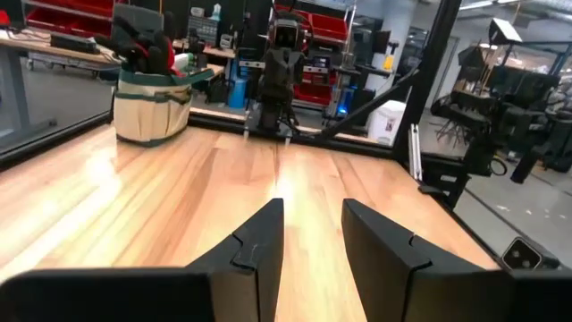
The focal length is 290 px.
Which one is closer up, the point at 21,31 or the point at 299,108?
Answer:
The point at 21,31.
Tell me how far into the scene the point at 278,21 sits, measured from the camera.
Answer:
0.57m.
Give me the depth of the point at 86,21.
Answer:
4.13m.
What depth does the camera see the point at 449,175 at?
Answer:
0.80m.
Range to the point at 329,96?
Answer:
4.57m.
How far is the point at 325,94 from me, looking through this camera?
Answer:
4.57m.
What's the distance between the point at 86,21 and the point at 329,96?
Answer:
3.72m.
